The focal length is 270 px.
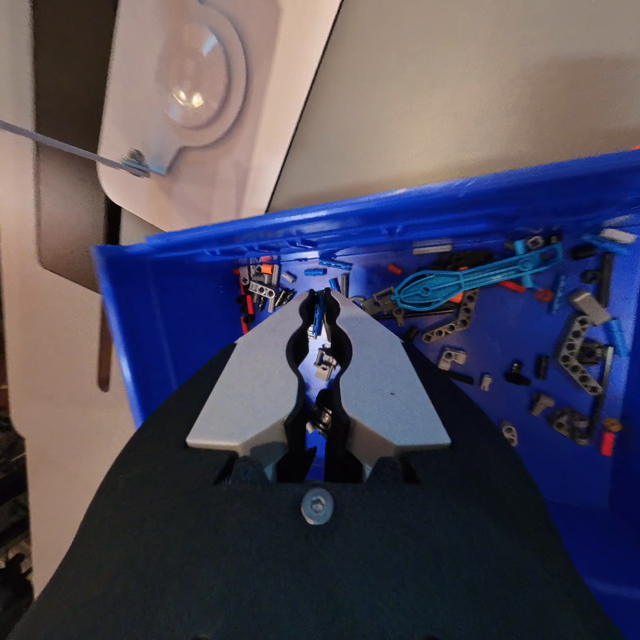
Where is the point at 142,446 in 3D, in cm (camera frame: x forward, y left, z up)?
(6.3, 4.2, -3.0)

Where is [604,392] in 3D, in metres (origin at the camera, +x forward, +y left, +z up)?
(0.164, -0.174, -0.044)

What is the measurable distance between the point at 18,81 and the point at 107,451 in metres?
0.403

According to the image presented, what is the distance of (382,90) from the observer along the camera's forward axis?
0.556 ft

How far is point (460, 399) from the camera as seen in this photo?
0.244ft

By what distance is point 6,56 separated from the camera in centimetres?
24.9

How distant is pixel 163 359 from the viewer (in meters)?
0.164

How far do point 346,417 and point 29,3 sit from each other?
0.422m

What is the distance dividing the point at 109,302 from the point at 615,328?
0.280 m

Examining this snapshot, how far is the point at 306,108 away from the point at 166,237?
5.53 inches

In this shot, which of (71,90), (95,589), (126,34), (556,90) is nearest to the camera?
(95,589)

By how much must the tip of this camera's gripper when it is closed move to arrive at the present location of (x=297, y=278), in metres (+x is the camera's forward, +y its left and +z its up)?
(0.060, 0.018, 0.017)

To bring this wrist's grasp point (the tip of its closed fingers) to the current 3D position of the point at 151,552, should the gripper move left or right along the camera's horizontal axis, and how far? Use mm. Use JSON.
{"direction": "left", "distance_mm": 27}

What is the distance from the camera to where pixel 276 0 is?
0.172 metres

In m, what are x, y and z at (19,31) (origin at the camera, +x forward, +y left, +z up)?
(0.239, 0.268, 0.256)

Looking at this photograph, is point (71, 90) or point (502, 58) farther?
point (71, 90)

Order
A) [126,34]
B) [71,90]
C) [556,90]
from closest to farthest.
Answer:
[556,90] < [126,34] < [71,90]

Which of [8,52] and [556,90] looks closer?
[556,90]

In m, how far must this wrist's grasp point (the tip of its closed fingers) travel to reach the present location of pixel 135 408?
0.123

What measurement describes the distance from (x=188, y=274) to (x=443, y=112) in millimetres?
189

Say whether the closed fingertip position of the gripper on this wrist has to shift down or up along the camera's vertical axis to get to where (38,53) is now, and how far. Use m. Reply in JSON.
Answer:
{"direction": "up", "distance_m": 0.221}

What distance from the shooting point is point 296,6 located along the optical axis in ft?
0.557

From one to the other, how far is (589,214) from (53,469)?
64.1cm

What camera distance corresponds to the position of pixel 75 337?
310 mm

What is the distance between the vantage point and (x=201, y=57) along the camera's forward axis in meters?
0.186

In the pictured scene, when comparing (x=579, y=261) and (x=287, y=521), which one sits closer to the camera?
(x=287, y=521)

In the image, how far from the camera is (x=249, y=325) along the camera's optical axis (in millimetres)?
233
